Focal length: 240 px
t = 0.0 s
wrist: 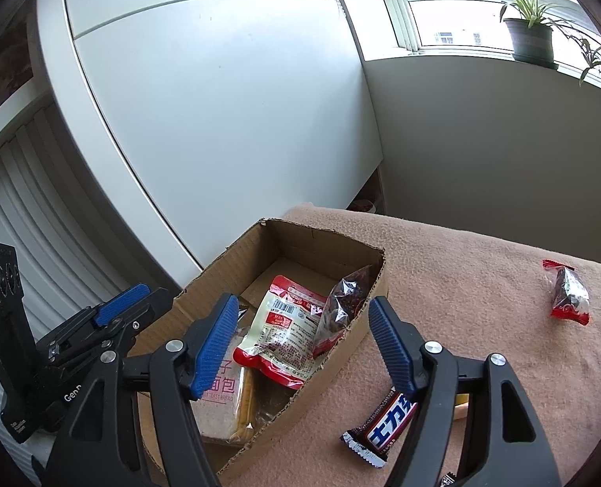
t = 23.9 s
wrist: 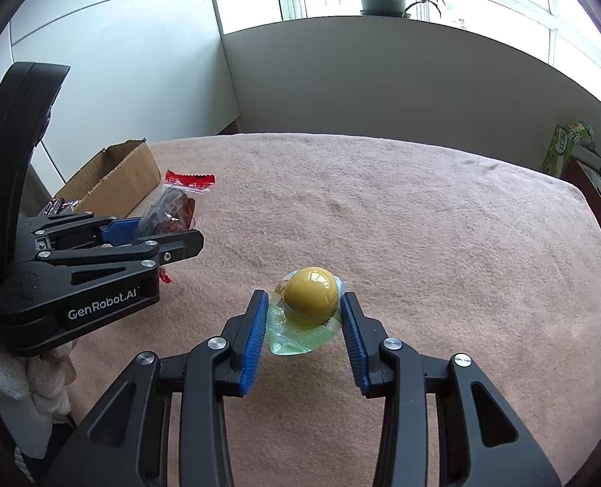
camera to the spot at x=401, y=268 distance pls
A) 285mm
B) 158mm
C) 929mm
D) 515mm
B
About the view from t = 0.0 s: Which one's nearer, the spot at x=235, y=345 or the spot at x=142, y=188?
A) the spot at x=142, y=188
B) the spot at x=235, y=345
B
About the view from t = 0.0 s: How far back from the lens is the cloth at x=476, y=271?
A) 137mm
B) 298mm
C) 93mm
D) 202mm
D
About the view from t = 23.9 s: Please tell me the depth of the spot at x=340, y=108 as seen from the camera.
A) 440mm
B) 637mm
B
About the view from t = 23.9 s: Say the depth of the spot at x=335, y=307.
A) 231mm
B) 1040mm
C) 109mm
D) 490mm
C
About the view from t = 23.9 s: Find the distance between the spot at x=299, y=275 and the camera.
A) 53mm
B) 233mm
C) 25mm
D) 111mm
D
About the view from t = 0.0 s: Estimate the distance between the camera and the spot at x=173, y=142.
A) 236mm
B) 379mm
A
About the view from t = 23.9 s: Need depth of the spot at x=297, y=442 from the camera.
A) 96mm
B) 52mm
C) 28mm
A
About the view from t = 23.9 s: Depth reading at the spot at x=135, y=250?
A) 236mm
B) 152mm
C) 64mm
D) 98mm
D
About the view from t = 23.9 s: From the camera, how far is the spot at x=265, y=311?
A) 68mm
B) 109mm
B
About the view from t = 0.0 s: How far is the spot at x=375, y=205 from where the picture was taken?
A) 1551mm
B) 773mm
B
